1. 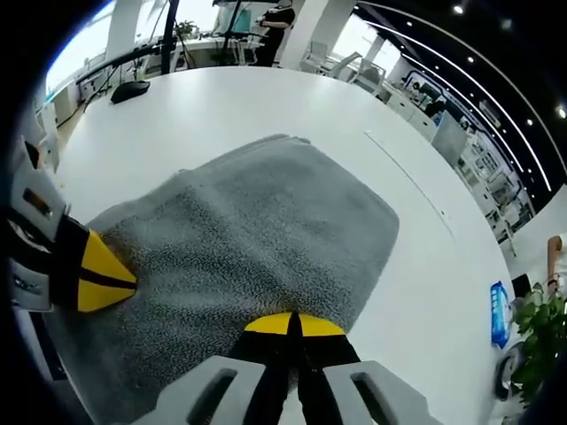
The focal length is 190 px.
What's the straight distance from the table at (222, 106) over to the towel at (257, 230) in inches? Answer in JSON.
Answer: {"answer_in": 9.3}
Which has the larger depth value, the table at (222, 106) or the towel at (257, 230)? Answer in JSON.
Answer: {"answer": "table"}
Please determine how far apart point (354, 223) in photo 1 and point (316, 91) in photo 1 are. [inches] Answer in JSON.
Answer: {"answer_in": 18.0}
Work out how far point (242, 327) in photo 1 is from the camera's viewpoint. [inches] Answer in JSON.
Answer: {"answer_in": 3.8}
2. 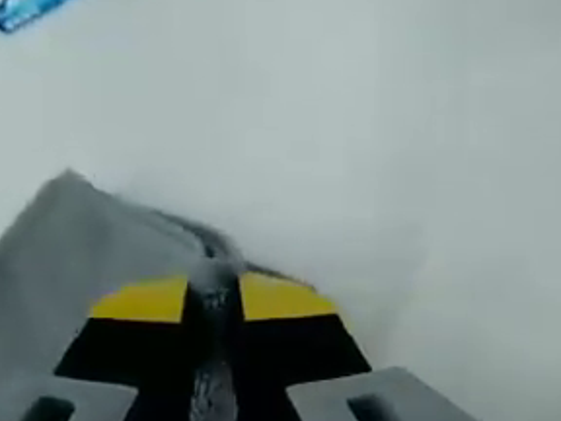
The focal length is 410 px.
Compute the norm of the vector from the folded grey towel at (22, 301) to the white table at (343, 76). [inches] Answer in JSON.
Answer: {"answer_in": 8.3}
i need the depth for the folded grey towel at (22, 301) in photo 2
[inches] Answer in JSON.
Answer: {"answer_in": 6.9}
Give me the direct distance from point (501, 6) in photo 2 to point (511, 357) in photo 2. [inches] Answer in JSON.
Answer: {"answer_in": 7.6}
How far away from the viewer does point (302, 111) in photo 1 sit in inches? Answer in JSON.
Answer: {"answer_in": 11.8}
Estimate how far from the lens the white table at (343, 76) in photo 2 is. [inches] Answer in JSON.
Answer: {"answer_in": 8.9}
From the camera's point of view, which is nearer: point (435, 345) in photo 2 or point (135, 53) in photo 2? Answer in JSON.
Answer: {"answer": "point (435, 345) in photo 2"}
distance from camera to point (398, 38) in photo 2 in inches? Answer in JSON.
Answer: {"answer_in": 8.8}
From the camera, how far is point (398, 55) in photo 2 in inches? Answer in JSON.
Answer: {"answer_in": 8.6}
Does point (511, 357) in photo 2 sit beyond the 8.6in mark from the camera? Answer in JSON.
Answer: {"answer": false}
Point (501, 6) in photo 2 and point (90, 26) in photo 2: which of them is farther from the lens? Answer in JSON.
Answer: {"answer": "point (90, 26) in photo 2"}
